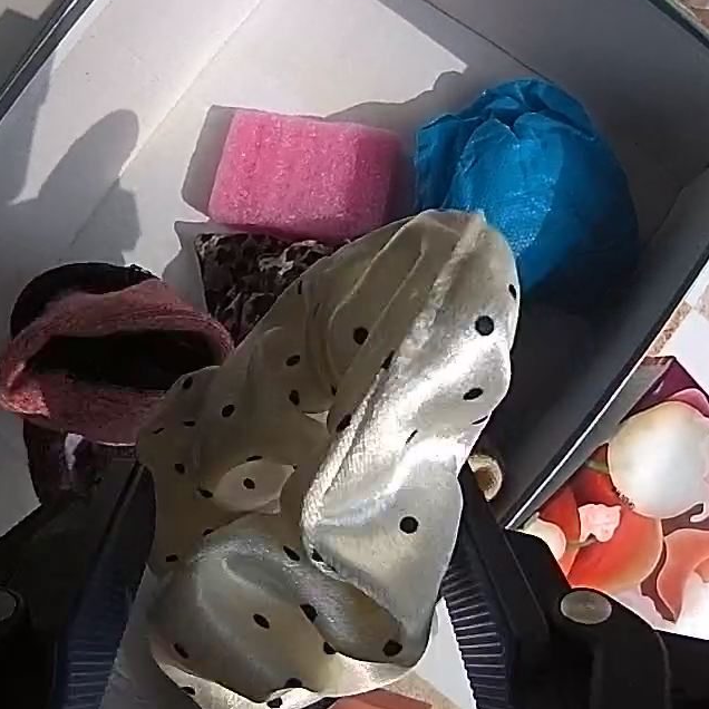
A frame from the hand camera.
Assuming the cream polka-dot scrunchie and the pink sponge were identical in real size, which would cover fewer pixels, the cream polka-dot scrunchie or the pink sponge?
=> The pink sponge
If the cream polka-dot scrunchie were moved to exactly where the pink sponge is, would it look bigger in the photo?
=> No
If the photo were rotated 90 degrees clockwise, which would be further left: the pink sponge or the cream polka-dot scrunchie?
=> The cream polka-dot scrunchie
